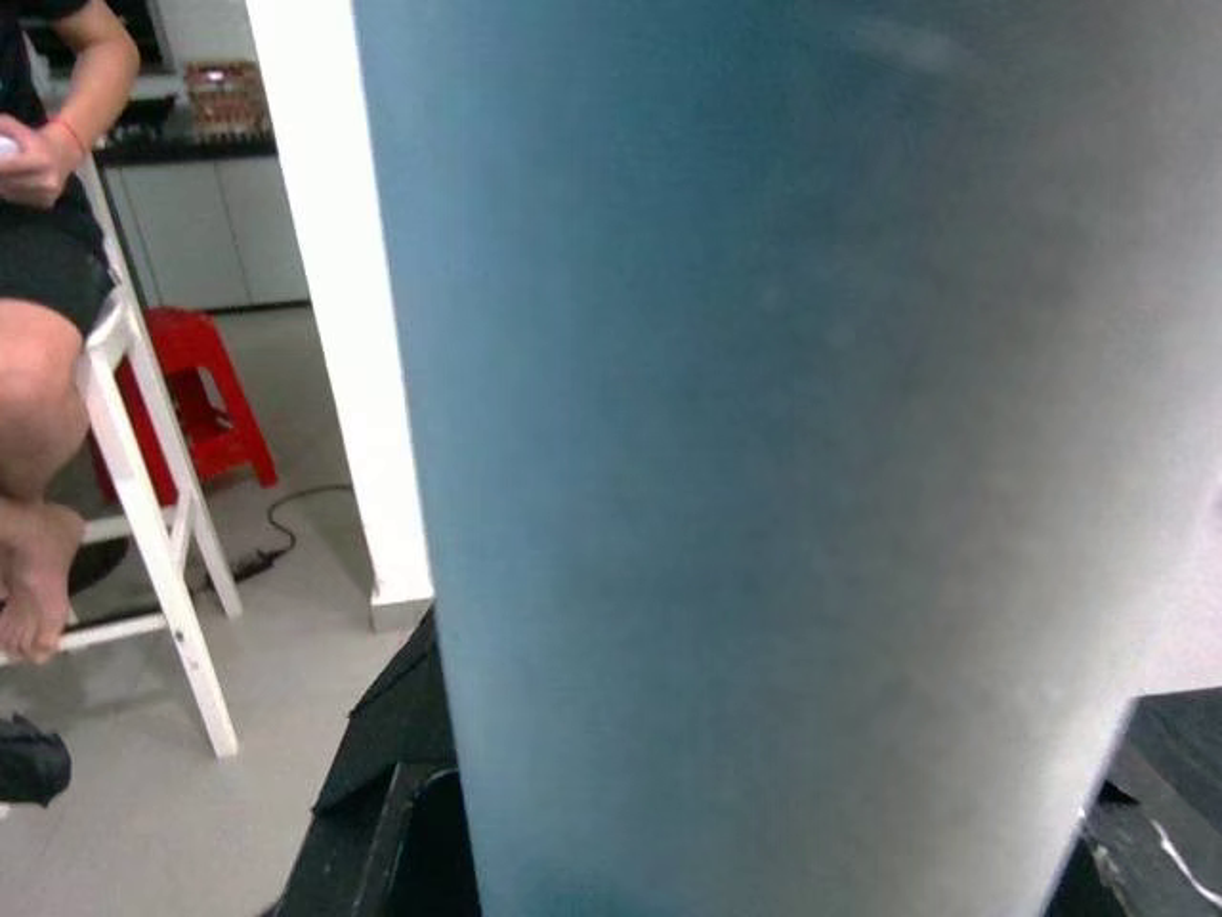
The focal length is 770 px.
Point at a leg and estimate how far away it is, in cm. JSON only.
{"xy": [27, 396], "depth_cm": 81.6}
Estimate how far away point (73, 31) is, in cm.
93.3
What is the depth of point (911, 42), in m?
0.040
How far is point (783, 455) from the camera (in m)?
0.047
